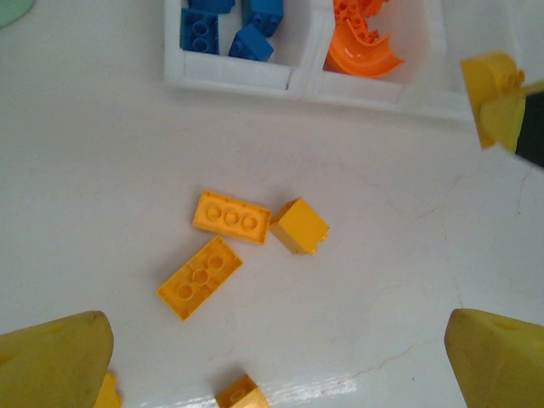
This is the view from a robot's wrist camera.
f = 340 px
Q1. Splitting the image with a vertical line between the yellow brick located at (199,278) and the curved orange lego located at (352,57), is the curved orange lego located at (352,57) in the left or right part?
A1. Right.

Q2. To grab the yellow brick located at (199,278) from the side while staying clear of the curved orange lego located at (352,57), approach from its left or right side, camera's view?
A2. Left.

